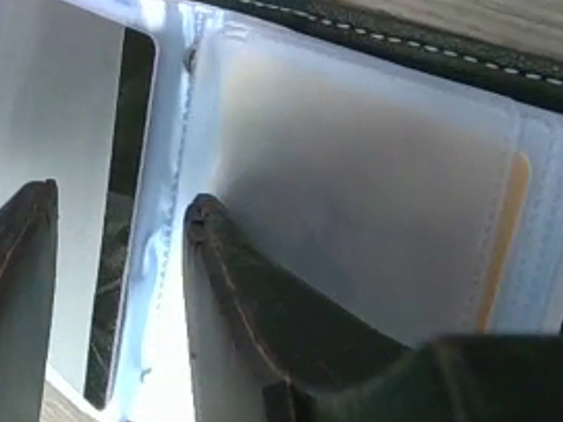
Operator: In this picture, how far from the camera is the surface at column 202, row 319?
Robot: About 4.5 inches.
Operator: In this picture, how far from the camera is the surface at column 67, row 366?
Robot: About 7.2 inches.
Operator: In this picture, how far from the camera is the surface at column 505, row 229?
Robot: About 4.8 inches.
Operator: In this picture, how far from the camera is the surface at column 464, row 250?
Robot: About 4.9 inches.
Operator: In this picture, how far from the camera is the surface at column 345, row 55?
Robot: About 5.1 inches.
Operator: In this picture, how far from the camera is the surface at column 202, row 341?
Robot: About 4.5 inches.
